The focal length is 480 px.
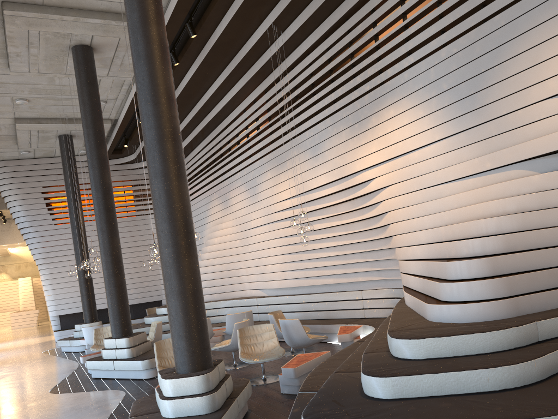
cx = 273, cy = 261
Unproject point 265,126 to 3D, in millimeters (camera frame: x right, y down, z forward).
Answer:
(-164, -2844, 10115)

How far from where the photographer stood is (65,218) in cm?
1744

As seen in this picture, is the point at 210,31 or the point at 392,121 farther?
the point at 210,31

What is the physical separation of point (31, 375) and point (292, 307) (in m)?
5.71

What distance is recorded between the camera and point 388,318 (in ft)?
20.5

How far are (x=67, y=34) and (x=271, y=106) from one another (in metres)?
3.97

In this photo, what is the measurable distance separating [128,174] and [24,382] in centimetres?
915

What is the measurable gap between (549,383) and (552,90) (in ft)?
9.66

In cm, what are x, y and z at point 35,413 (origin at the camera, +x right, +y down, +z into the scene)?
(-338, 216, 683)

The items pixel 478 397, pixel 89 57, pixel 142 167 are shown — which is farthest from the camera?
pixel 142 167

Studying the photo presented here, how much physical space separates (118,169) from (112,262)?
899cm

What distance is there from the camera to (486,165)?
5.37m

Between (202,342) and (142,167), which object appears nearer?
(202,342)

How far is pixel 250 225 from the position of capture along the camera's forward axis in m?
11.3

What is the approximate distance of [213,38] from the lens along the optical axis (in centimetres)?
874

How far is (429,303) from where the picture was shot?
452 centimetres

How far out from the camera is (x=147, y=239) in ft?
55.1

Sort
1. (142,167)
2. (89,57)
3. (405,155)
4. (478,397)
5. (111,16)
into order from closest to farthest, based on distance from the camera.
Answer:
(478,397) < (405,155) < (111,16) < (89,57) < (142,167)

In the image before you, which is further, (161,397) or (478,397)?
(161,397)

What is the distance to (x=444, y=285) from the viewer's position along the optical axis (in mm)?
4406

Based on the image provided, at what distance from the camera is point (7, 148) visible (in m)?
14.4

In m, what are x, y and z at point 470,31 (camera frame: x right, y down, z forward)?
(2.22, -2.58, 5.41)

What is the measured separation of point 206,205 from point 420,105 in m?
8.57
